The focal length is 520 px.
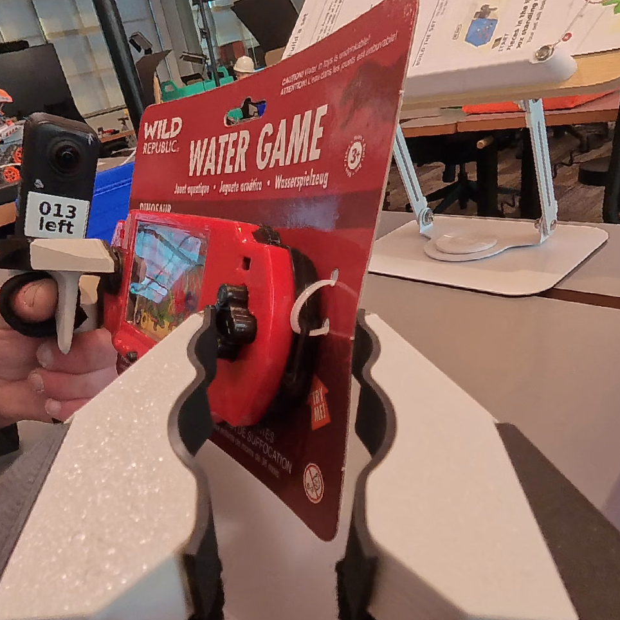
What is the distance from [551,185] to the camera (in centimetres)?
49.9

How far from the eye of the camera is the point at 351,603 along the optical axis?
21.4 cm

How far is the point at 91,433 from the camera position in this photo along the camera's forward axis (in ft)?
0.28

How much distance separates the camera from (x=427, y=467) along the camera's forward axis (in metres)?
0.08

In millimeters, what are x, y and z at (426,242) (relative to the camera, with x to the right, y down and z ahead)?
(127, -70, 601)

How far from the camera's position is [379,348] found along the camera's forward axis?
116 mm

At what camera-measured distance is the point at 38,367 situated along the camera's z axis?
12.53 inches

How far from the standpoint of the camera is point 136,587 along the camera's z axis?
6.0cm

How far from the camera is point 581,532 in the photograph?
0.07 metres

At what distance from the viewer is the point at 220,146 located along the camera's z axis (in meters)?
0.20
